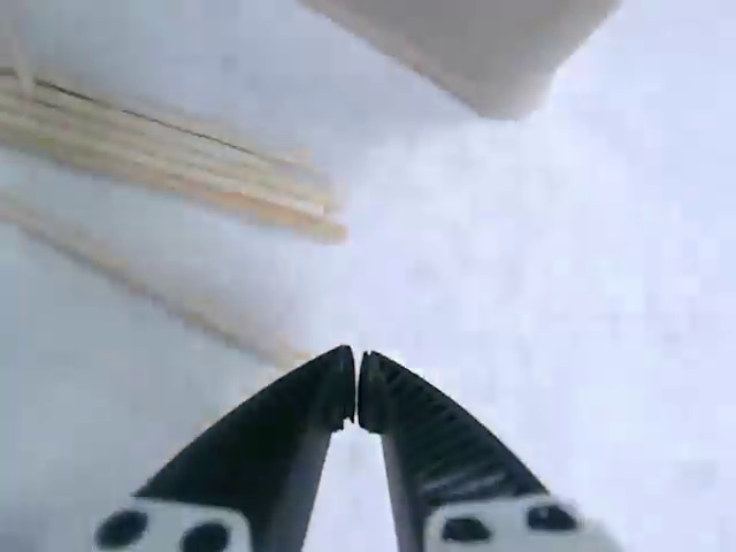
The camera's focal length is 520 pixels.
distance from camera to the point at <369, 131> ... 211 mm
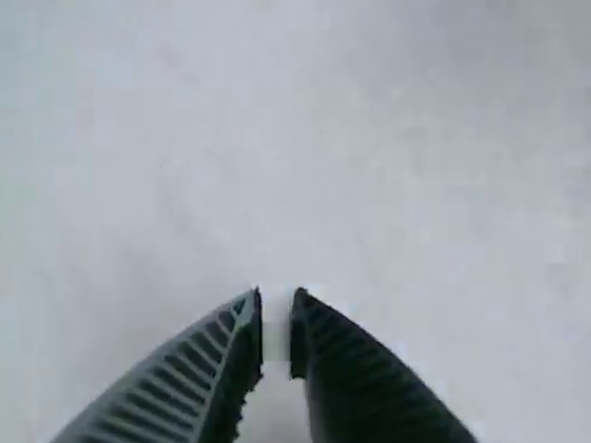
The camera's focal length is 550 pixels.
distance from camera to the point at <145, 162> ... 199 mm
